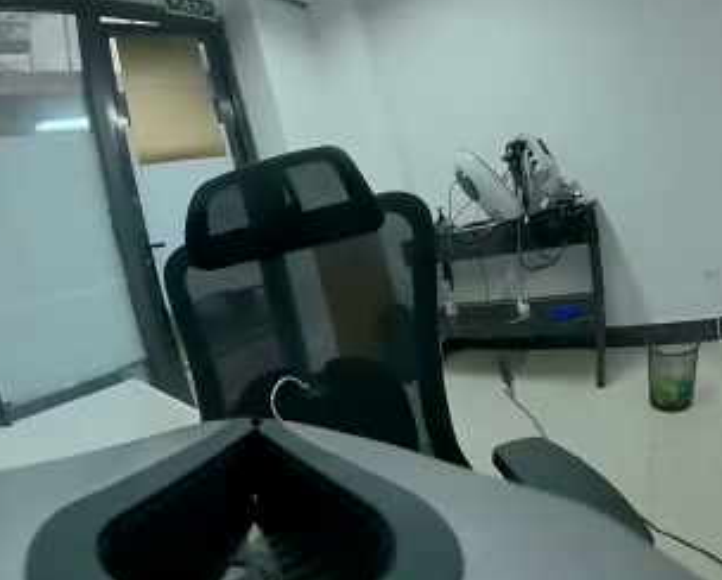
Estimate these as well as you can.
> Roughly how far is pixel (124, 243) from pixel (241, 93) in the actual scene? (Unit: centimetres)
About 125.5 centimetres.
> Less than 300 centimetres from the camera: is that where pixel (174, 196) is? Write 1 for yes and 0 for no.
1
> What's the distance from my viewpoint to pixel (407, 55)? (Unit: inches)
About 83.2 inches.
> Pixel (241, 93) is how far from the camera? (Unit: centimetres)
About 200.2 centimetres.
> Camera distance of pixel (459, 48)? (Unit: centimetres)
About 193.3 centimetres.
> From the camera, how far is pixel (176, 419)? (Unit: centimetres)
About 96.2 centimetres.
